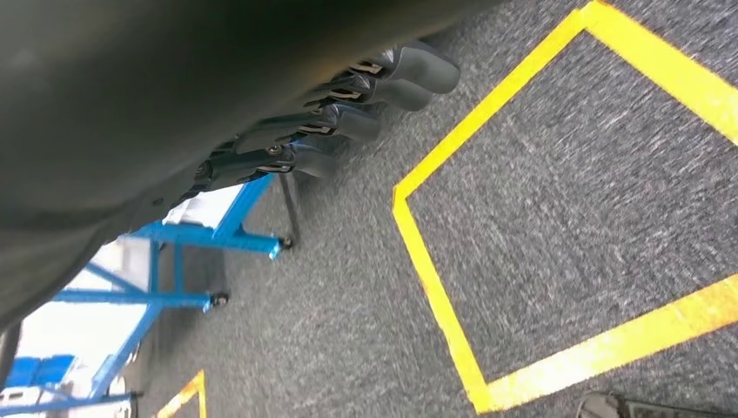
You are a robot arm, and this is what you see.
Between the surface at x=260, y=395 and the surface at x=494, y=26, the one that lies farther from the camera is the surface at x=260, y=395.
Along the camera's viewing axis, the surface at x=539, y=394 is 42.7 cm out.
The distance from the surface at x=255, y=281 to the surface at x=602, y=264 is 70.2 cm.
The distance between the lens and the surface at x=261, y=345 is 80.6 cm.
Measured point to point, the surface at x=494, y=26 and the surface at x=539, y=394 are 50.3 cm apart.
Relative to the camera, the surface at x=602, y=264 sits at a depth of 40.9 cm.
